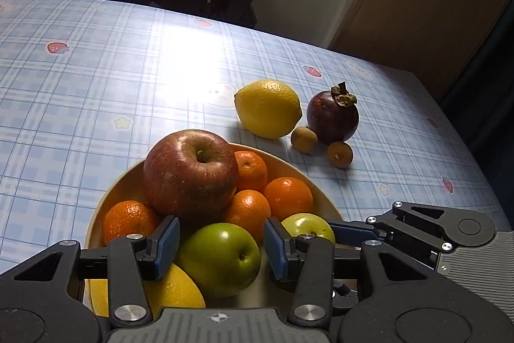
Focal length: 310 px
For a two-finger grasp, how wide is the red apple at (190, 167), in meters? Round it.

0.06 m

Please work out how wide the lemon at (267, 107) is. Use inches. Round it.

2 in

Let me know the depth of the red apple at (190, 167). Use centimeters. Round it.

17 cm

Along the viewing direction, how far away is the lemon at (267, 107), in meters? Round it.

0.27 m

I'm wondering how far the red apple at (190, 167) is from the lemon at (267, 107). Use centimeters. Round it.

12 cm

